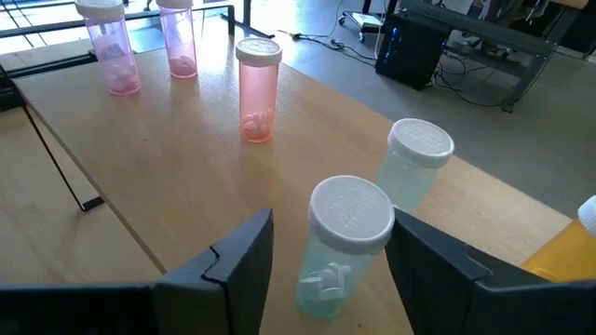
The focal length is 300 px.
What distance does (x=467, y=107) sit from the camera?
2.40 m

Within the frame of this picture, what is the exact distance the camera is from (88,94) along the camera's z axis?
0.22m

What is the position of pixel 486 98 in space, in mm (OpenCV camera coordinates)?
(1563, -596, 2559)

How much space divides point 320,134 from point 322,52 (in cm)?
274.7

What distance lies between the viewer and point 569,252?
11.8cm

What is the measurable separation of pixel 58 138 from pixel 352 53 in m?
2.92

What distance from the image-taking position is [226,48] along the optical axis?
0.30m

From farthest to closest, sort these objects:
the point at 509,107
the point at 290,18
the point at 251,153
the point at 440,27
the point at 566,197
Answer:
the point at 290,18, the point at 509,107, the point at 440,27, the point at 566,197, the point at 251,153

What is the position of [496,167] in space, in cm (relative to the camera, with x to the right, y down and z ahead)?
(122.1, -0.5, 189.4)

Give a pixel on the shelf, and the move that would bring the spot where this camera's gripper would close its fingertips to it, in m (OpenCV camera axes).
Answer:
(186, 177), offset (-0.078, -0.013, 0.064)

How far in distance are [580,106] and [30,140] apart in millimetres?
3716

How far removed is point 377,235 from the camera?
0.268 feet

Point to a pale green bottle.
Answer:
(343,244)

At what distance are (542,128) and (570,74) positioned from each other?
1.50 meters

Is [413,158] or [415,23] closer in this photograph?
[413,158]

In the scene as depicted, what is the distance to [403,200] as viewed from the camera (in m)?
0.14

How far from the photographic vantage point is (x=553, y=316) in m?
0.04

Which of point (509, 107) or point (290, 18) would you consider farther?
point (290, 18)

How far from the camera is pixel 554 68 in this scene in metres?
3.27
